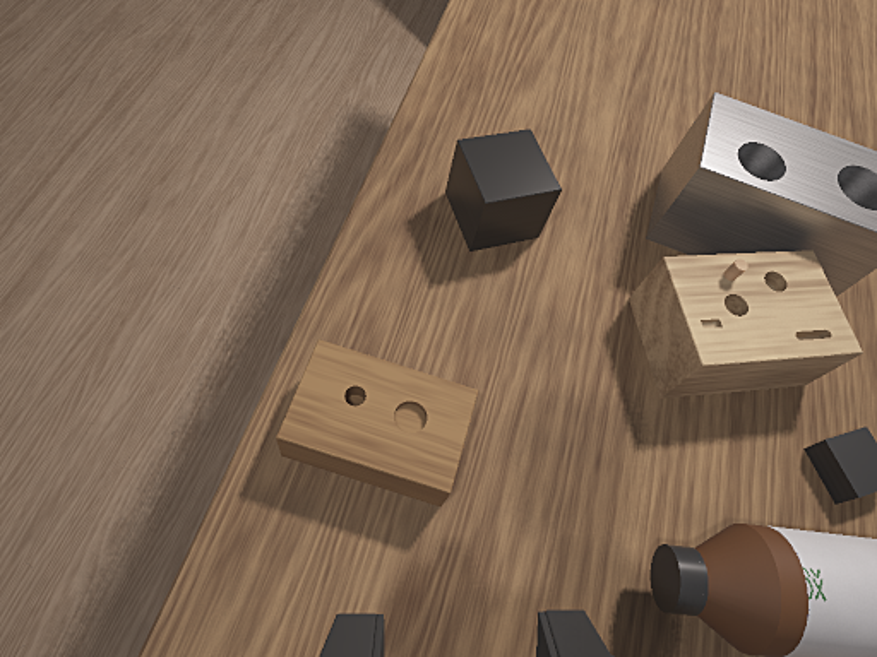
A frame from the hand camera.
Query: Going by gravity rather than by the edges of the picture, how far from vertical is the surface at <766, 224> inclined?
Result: 0 degrees
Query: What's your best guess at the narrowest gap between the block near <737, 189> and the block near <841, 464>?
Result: 0.09 metres
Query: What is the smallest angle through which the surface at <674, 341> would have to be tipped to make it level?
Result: 90 degrees
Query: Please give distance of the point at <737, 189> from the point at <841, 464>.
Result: 0.16 metres
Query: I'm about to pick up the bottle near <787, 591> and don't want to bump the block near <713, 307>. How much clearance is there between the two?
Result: 0.08 metres
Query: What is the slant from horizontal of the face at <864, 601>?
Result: 9 degrees
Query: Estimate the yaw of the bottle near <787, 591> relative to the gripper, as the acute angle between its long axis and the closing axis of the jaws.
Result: 6 degrees
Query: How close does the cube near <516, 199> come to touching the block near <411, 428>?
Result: 0.10 metres
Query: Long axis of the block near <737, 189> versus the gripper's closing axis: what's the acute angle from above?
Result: 21 degrees
